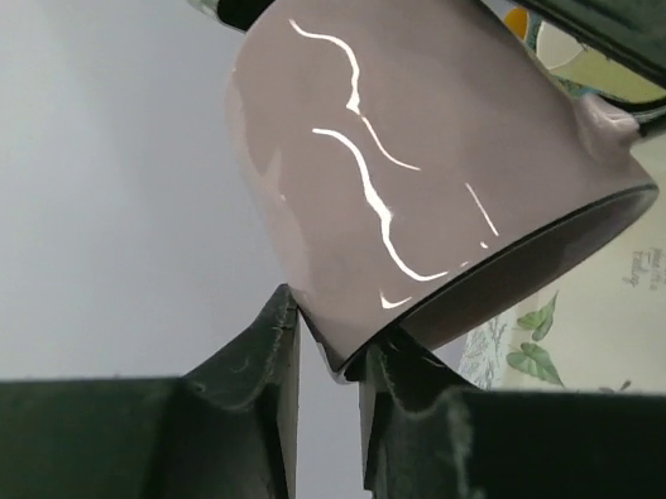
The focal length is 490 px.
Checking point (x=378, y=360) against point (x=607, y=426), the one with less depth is point (x=607, y=426).
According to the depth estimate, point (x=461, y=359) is 62 centimetres from the camera.
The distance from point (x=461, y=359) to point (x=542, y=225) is 56 centimetres.
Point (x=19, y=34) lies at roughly 48 centimetres from the camera.
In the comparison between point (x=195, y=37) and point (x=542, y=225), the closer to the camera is point (x=542, y=225).
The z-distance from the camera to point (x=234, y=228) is 56 centimetres.
